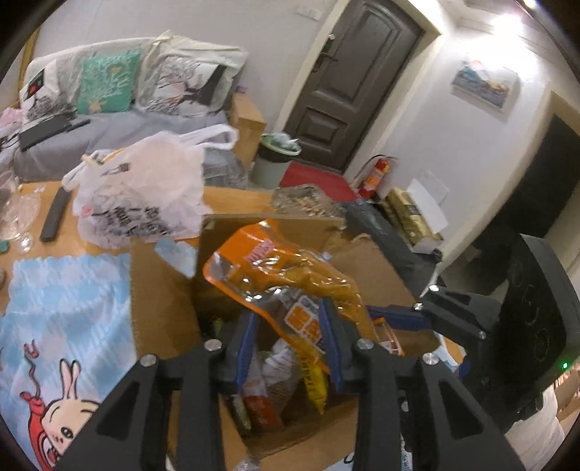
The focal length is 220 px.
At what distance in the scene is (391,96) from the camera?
5.348 ft

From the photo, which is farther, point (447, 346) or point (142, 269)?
point (447, 346)

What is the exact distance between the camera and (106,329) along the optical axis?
0.183 meters

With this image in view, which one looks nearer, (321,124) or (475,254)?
(321,124)

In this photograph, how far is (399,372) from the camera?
65 millimetres

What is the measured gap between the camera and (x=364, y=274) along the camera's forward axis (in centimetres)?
22.5

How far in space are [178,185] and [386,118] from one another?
2160 mm

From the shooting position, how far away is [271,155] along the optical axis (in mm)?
1290

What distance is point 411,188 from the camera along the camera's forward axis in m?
0.486

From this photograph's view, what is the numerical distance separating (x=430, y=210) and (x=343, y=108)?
5.816 ft

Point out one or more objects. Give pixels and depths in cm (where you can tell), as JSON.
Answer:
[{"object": "orange snack bag", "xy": [290, 279], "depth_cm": 12.7}, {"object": "white plastic bag", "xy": [137, 188], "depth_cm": 20.8}, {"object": "black remote", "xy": [54, 217]}, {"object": "open cardboard box", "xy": [163, 308], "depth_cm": 11.6}, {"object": "blue cartoon cloth", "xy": [65, 308]}]

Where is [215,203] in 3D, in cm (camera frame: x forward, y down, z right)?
(43.6, -8.7, -15.2)

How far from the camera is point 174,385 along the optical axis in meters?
0.066

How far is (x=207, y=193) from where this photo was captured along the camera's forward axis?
44.8 cm

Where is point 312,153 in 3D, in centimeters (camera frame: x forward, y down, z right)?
(205.2, -90.5, 22.4)

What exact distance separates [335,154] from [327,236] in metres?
2.166

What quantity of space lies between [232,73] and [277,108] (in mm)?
478

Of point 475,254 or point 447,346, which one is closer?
point 447,346
